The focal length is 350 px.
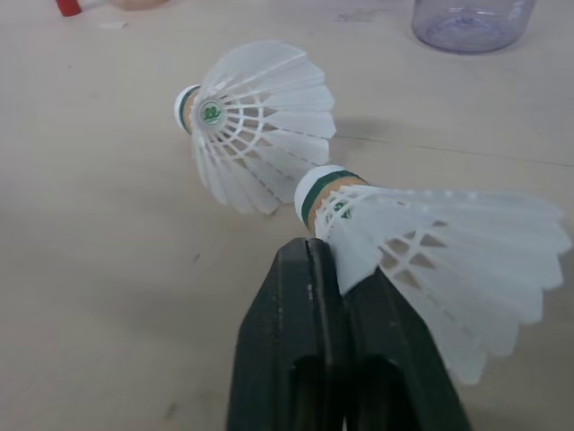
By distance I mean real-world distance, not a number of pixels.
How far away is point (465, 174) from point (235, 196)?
102 mm

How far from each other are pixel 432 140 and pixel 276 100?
0.08m

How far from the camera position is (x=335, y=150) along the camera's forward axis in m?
0.18

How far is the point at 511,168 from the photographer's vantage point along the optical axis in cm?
15.3

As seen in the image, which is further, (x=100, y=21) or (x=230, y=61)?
(x=100, y=21)

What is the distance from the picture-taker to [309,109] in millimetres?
159

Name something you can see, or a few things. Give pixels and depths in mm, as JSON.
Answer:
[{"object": "shuttlecock", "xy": [430, 252], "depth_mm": 98}]

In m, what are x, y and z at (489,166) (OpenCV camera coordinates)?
(0.090, -0.023, 0.155)

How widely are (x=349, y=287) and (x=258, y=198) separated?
9.1 centimetres

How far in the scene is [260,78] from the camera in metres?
0.15

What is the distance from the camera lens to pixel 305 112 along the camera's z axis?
0.16m

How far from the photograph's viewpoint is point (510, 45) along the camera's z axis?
234 mm

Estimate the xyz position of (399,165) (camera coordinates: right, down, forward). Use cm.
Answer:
(5.2, -2.4, 16.4)

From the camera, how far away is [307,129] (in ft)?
0.53

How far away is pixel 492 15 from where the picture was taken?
0.702ft

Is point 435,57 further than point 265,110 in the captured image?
Yes

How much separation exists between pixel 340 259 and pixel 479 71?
0.20m

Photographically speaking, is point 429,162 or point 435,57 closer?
point 429,162
